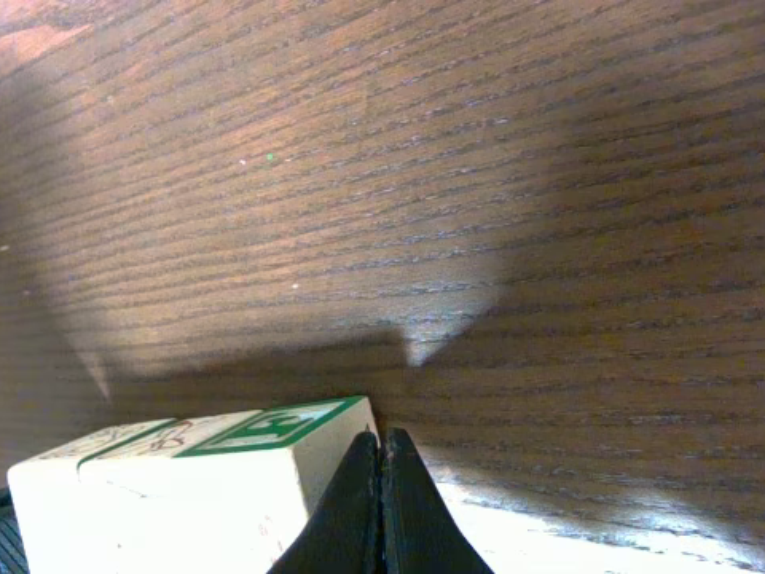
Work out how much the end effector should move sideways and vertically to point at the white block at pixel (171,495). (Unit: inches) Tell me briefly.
You'd go 1.5 inches to the left and 0.2 inches down.

